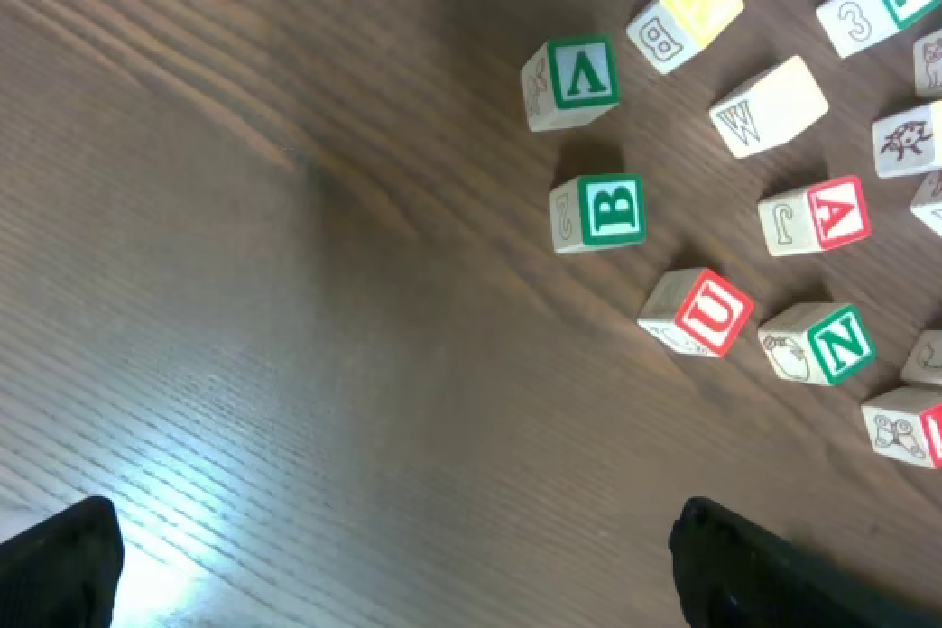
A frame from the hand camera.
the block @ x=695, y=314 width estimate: 4 centimetres.
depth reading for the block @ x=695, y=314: 26 centimetres.
